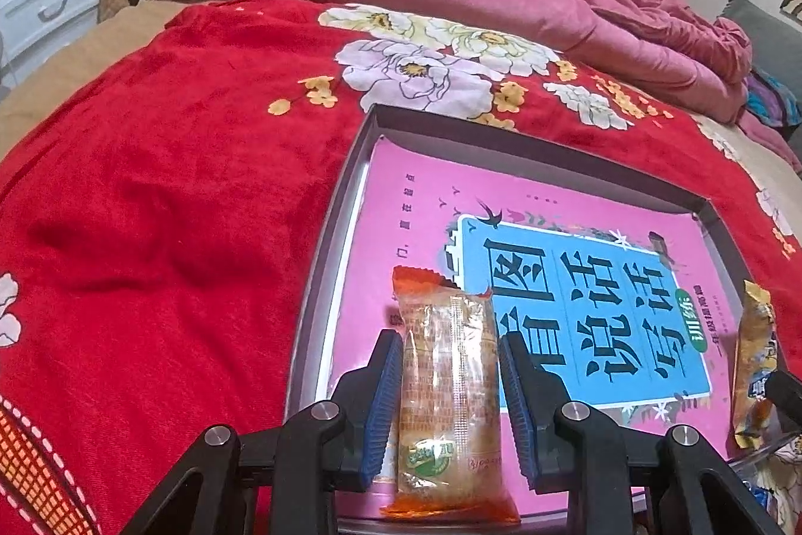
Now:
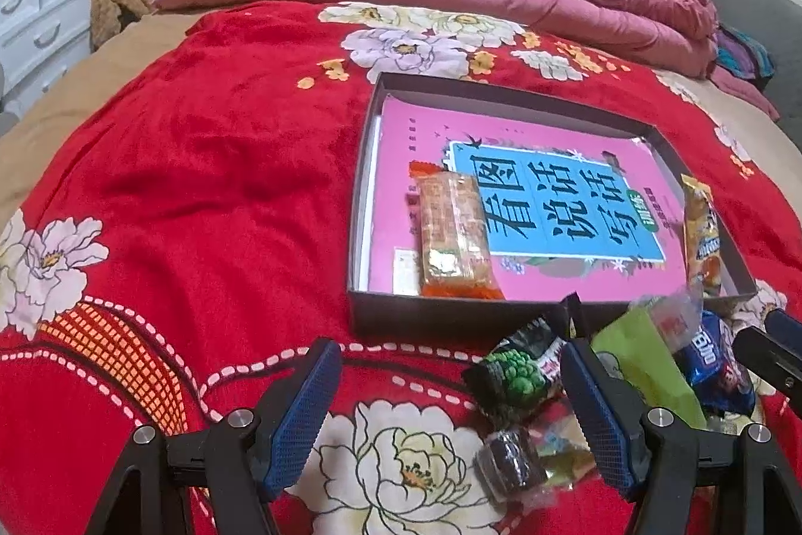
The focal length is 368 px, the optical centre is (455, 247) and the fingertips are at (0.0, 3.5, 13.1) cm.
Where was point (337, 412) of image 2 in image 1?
out of view
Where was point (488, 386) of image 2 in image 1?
out of view
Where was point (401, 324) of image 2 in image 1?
out of view
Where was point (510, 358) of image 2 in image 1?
out of view
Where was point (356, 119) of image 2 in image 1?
[334, 168]
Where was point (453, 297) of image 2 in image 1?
[436, 520]
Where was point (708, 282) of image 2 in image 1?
[757, 426]
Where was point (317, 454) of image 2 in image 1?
out of view
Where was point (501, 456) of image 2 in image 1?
out of view
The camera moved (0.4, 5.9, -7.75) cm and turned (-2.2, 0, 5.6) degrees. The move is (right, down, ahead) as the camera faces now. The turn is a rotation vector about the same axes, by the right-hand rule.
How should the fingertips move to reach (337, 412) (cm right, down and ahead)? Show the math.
In image 1: out of view, so can't triangulate
Estimated depth ≈ 14.5 cm
Right of the camera ≈ -5.2 cm
Down from the camera ≈ 7.3 cm
Offset = (right, down, depth) - fingertips = (-5.2, 7.3, 14.5) - (0.0, 3.5, 13.1) = (-5.2, 3.8, 1.4) cm
Between the fingers? no
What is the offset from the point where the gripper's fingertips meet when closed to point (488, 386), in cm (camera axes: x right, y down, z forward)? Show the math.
In image 1: out of view, so can't triangulate
Estimated depth ≈ 14.9 cm
Right of the camera ≈ 1.4 cm
Down from the camera ≈ 6.0 cm
Offset = (right, down, depth) - fingertips = (1.4, 6.0, 14.9) - (0.0, 3.5, 13.1) = (1.4, 2.5, 1.8) cm
Between the fingers? no
